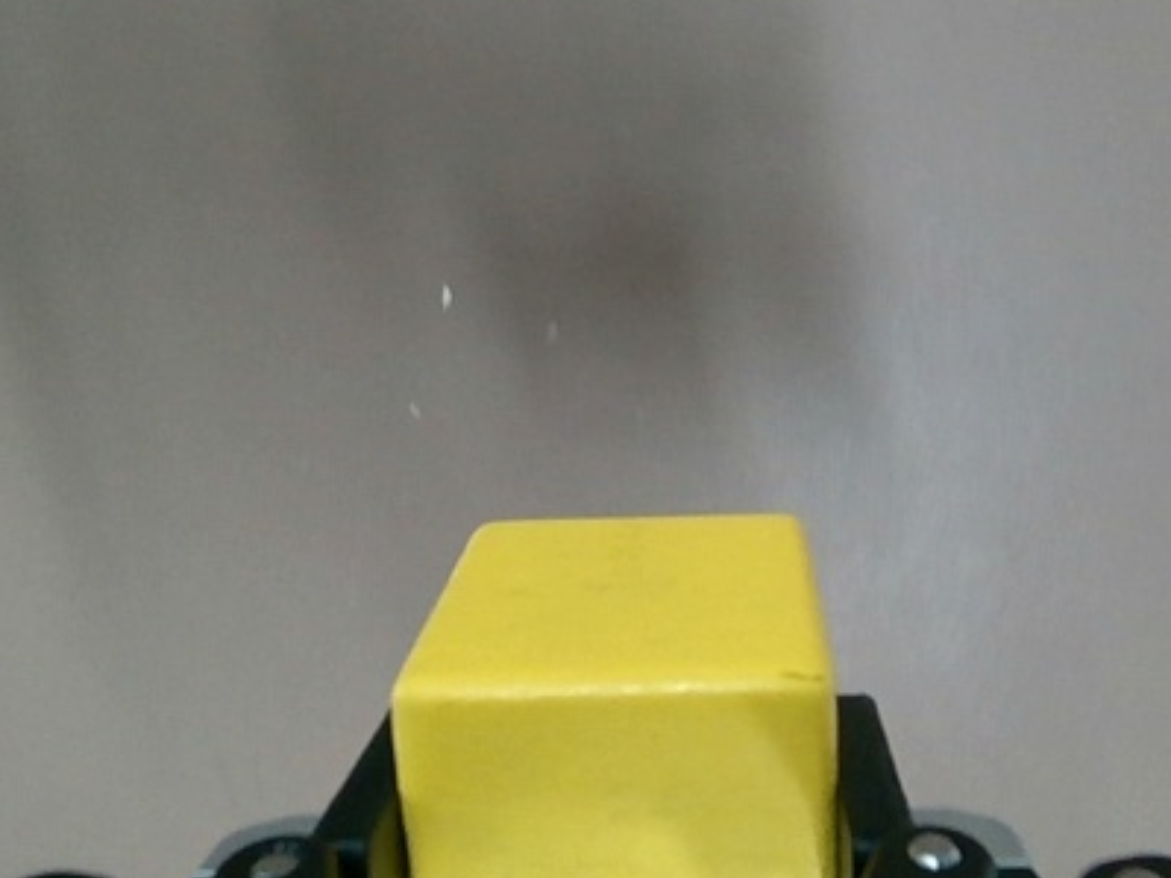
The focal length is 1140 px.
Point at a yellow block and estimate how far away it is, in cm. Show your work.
Location: (614, 691)
Opposite edges: (401, 781), (832, 774)
Size in pixels = √((832 − 401)² + (781 − 774)²) = 431 px
Physical size ≈ 5.0 cm
Depth = focal length × physical size ÷ size in pixels = 1140 × 5.0 ÷ 431 = 13.2 cm
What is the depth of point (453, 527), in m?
0.346
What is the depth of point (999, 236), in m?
0.333
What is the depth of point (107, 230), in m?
0.340
